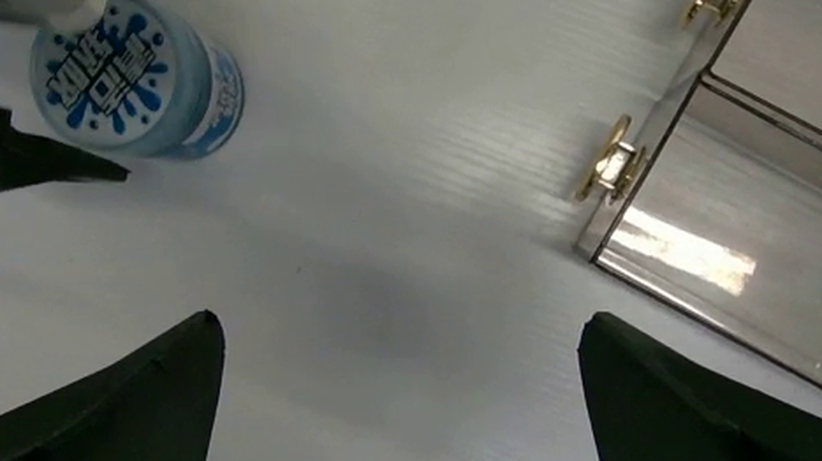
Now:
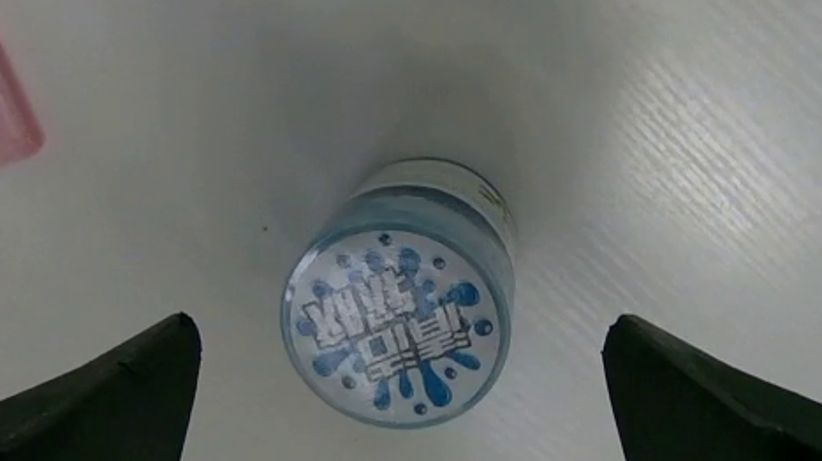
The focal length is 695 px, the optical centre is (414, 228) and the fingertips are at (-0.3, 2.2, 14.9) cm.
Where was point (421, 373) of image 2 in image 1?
[137, 95]
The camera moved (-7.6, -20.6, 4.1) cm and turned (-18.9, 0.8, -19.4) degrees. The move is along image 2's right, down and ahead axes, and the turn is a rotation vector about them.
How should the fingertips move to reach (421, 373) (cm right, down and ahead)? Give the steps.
Same point in image 1: (137, 95)
Lens distortion: small
Without the rotation = (137, 95) rotated by (18.9, -0.8, 19.4) degrees = (194, -273)
Parallax in y = -273 − 373 = -646 px
Pixels from centre = -273 − 228 = -501 px
Depth = (focal length × move down − pixels from centre × move ahead) ÷ parallax = (695 × (-20.6) − (-501) × 4.1) ÷ (-646) = (-14317 − (-2054.1)) ÷ (-646) = -12262.9 ÷ (-646) = 19.0 cm
Right of the camera = (x − centre x) × depth ÷ focal length = (421 − 414) × 19.0 ÷ 695 = 0.2 cm
Down from the camera = (y − centre y) × depth ÷ focal length = (373 − 228) × 19.0 ÷ 695 = 4.0 cm
From the fingertips = (right, down, depth) − fingertips = (0.2, 4.0, 19.0) − (-0.3, 2.2, 14.9) = (0.5, 1.8, 4.1) cm
Is that point where the fingertips would close? no
